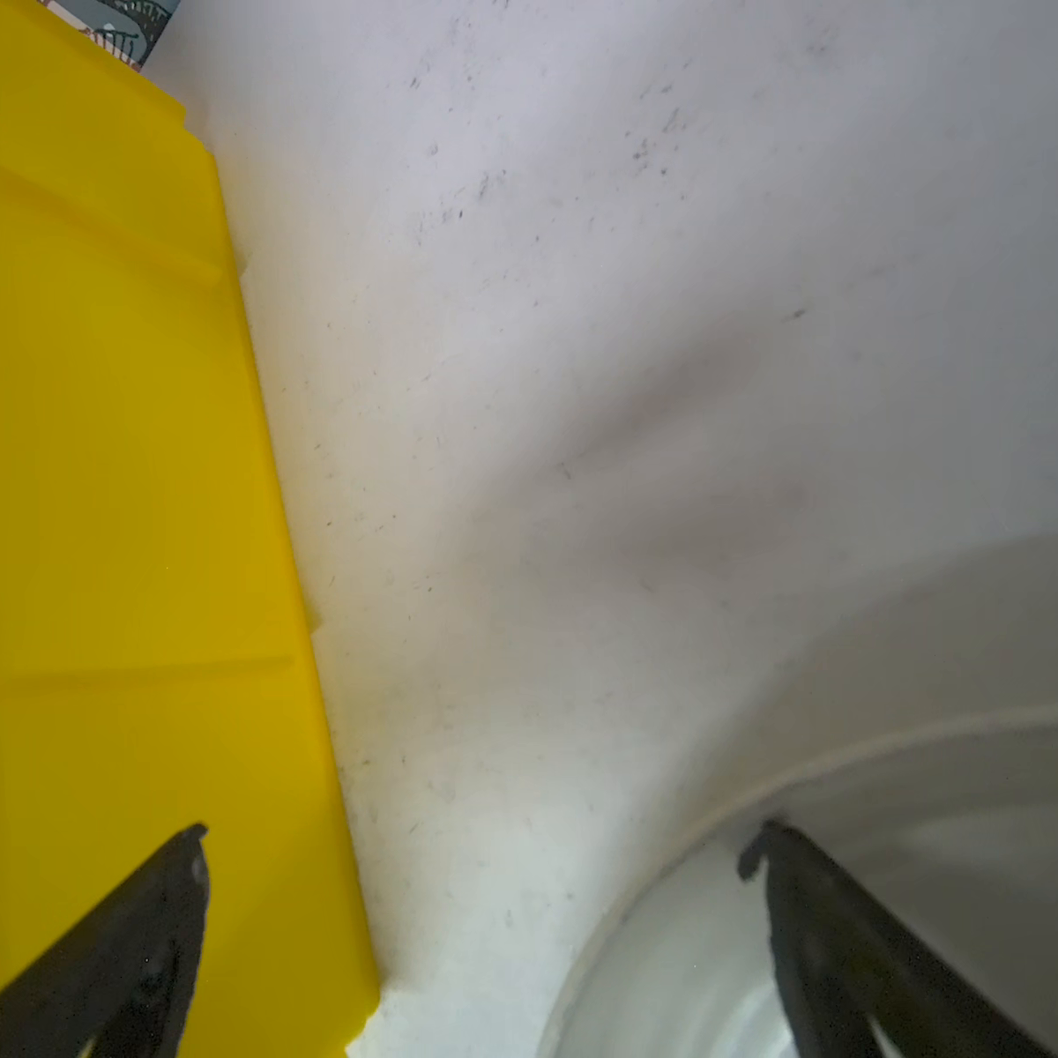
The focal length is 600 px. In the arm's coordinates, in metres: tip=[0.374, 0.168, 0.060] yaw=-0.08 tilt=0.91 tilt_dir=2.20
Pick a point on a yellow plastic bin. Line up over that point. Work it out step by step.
Yellow plastic bin: pixel (53, 666)
Going straight down, the gripper lands at: (618, 799)
Offset right in the picture ≈ -0.090 m
Offset up in the picture ≈ 0.027 m
Picture right, in the arm's axes = (cos(yaw), sin(yaw)) = (cos(-0.08), sin(-0.08)) = (0.997, -0.080)
Picture up, in the arm's axes = (-sin(yaw), cos(yaw)) = (0.080, 0.997)
Move = offset right · picture right + offset up · picture up = -0.090 · (0.997, -0.080) + 0.027 · (0.080, 0.997) = (-0.088, 0.034) m
Goal = tip + move = (0.374, 0.168) + (-0.088, 0.034) = (0.286, 0.202) m
Distance to move = √((-0.088)² + 0.034²) = 0.094 m
Lined up to begin with (within 0.02 m)? 0.094 ≥ 0.02, so no
